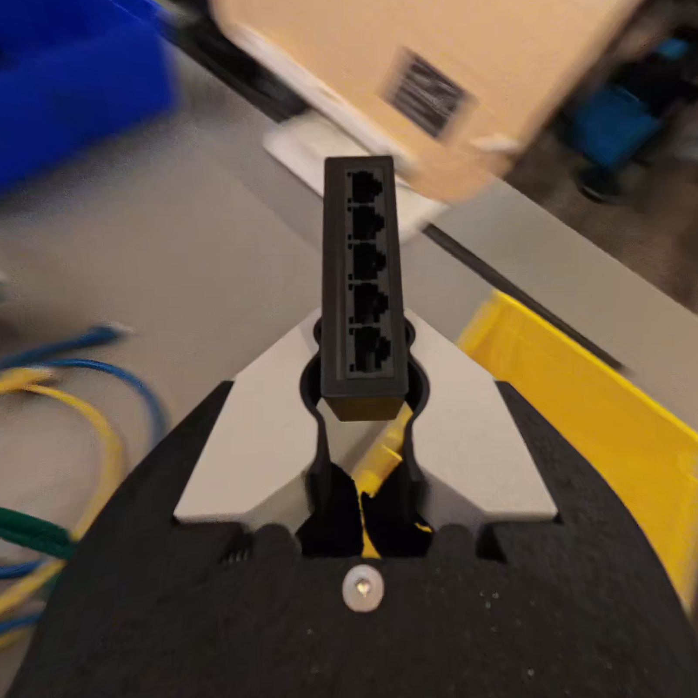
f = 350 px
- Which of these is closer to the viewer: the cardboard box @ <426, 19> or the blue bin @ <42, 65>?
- the cardboard box
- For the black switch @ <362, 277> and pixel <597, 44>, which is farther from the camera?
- pixel <597, 44>
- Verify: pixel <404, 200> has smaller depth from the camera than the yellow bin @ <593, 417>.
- no
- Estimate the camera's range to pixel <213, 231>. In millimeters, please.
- 399 millimeters
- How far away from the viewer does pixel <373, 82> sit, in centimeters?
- 30.3 centimeters
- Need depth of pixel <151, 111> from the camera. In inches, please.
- 17.6 inches
